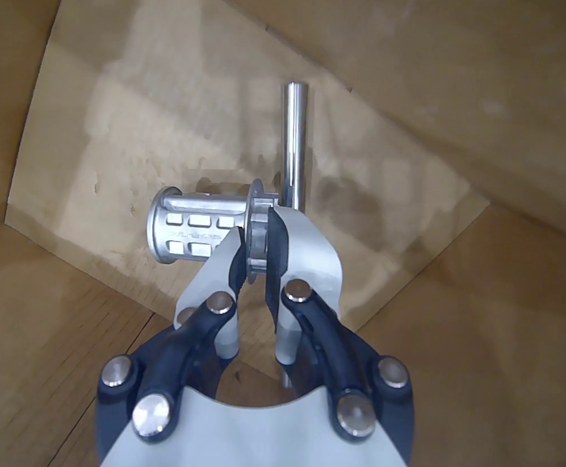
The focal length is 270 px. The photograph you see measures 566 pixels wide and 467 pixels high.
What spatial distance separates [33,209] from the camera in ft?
0.633

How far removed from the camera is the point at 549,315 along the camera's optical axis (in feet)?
0.395

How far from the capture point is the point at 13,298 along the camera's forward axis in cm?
16.8

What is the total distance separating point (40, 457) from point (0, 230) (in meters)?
0.168

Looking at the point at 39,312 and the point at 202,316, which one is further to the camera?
the point at 39,312

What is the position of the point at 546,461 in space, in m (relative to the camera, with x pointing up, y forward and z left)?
(-0.082, 0.095, -0.095)

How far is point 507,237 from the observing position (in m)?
0.158

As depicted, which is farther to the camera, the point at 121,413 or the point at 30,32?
the point at 30,32

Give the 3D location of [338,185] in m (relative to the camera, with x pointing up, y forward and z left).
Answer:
(0.029, 0.180, -0.035)

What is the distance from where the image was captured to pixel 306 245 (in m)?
0.099

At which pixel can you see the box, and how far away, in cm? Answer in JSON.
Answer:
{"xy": [55, 28], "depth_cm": 14.4}

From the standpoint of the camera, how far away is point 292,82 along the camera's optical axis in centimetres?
15.5

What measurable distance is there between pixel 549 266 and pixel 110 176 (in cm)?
26.1

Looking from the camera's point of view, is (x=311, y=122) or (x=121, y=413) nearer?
(x=121, y=413)

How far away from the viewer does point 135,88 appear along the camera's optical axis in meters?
0.158

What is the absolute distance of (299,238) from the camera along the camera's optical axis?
3.97 inches

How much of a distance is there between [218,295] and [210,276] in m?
0.012

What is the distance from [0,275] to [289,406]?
0.744ft
